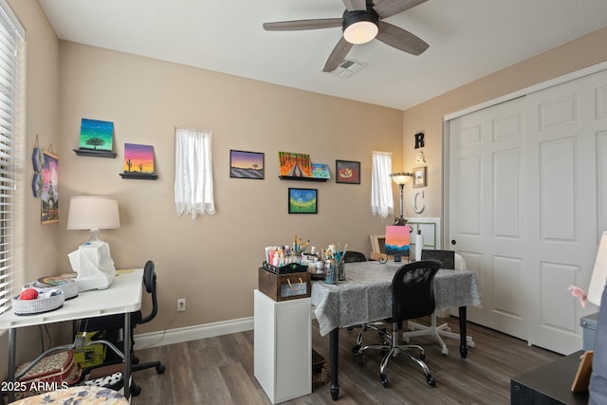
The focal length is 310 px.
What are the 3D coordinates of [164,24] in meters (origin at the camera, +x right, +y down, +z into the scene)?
(-1.18, -1.51, 2.60)

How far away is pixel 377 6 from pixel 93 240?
2.89 m

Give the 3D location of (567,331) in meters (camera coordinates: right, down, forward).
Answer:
(2.45, 1.20, 2.84)

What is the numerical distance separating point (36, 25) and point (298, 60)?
2.15 m

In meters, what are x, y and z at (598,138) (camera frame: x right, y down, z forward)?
(2.57, -0.56, 2.67)

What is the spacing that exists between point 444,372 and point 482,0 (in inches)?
116

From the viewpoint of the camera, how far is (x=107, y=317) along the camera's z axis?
7.94 feet

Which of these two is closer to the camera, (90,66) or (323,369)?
(323,369)

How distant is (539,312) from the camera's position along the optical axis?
305 centimetres

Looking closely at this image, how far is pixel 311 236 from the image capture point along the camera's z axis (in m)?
3.95

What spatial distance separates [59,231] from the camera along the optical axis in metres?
2.77

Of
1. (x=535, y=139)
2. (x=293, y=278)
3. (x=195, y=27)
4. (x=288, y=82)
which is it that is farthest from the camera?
(x=288, y=82)

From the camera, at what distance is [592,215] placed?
2.69 metres

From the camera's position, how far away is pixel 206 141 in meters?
3.36

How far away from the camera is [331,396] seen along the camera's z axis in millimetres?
2199

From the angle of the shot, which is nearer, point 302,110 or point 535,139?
point 535,139

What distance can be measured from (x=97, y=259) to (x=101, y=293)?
0.26m

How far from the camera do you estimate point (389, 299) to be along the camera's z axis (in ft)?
7.79

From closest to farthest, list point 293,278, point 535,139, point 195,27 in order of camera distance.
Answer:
point 293,278, point 195,27, point 535,139

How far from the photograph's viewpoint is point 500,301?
342 cm

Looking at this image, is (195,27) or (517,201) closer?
(195,27)

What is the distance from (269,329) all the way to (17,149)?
6.89ft

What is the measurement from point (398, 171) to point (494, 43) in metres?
2.08
